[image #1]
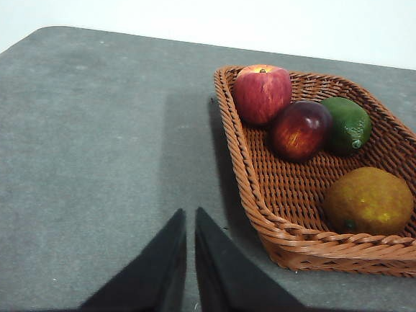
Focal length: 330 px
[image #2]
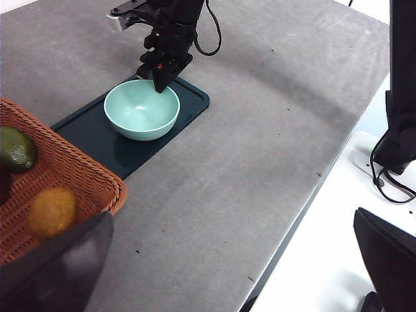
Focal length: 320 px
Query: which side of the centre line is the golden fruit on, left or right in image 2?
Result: Left.
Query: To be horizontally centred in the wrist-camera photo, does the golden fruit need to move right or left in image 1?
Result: Left.
